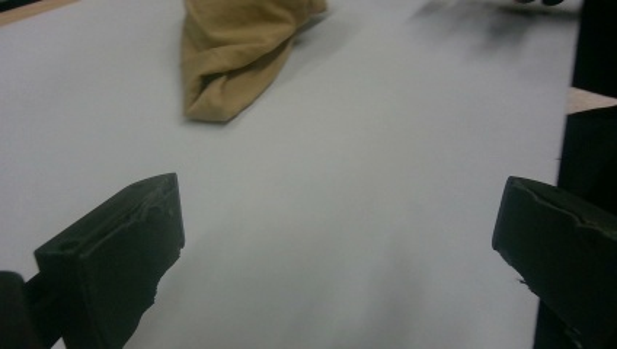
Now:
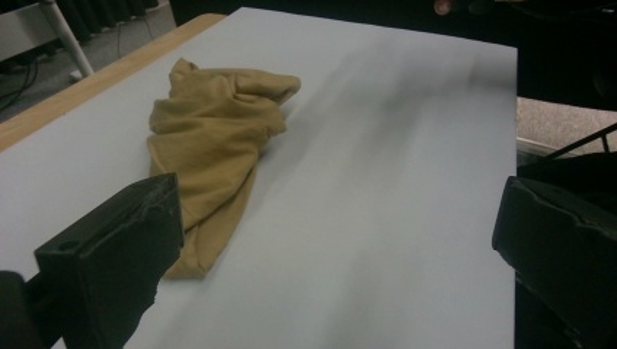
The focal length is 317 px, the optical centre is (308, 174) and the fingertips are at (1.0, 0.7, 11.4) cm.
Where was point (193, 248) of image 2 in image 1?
[219, 93]
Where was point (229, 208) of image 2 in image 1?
[260, 71]
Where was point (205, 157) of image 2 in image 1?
[242, 12]
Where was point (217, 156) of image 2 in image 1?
[254, 15]
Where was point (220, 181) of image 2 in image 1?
[255, 37]
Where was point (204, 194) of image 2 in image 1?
[236, 45]
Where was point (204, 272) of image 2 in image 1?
[227, 118]
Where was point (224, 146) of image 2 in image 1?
[263, 4]
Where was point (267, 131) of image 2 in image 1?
[307, 4]
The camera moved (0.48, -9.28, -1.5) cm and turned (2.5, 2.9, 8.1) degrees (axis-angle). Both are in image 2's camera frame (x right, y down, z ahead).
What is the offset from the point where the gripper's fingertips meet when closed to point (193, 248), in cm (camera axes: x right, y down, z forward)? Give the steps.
Match in image 1: (219, 93)
Lens distortion: small
Without the rotation = (219, 93) rotated by (-2.5, -2.9, -8.1) degrees = (193, 121)
Shift in y = 121 - 248 = -127 px
Pixels from centre = 121 - 174 = -53 px
Depth = (focal length × move down - pixels from centre × move ahead) / shift = (317 × (-9.28) - (-53) × (-1.5)) / (-127) = (-2941.76 - 79.5) / (-127) = -3021.26 / (-127) = 23.8 cm
Right of the camera = (x - centre x) × depth / focal length = (193 - 308) × 23.8 / 317 = -8.6 cm
Down from the camera = (y - centre y) × depth / focal length = (248 - 174) × 23.8 / 317 = 5.6 cm
From the fingertips = (right, down, depth) - fingertips = (-8.6, 5.6, 23.8) - (1.0, 0.7, 11.4) = (-9.6, 4.9, 12.4) cm
Between the fingers? no
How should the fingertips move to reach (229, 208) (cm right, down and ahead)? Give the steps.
Match in image 1: (260, 71)
Lens distortion: small
Without the rotation = (260, 71) rotated by (-2.5, -2.9, -8.1) degrees = (231, 94)
Shift in y = 94 - 208 = -114 px
Pixels from centre = 94 - 174 = -80 px
Depth = (focal length × move down - pixels from centre × move ahead) / shift = (317 × (-9.28) - (-80) × (-1.5)) / (-114) = (-2941.76 - 120) / (-114) = -3061.76 / (-114) = 26.9 cm
Right of the camera = (x - centre x) × depth / focal length = (229 - 308) × 26.9 / 317 = -6.7 cm
Down from the camera = (y - centre y) × depth / focal length = (208 - 174) × 26.9 / 317 = 2.9 cm
From the fingertips = (right, down, depth) - fingertips = (-6.7, 2.9, 26.9) - (1.0, 0.7, 11.4) = (-7.7, 2.2, 15.5) cm
Between the fingers? no
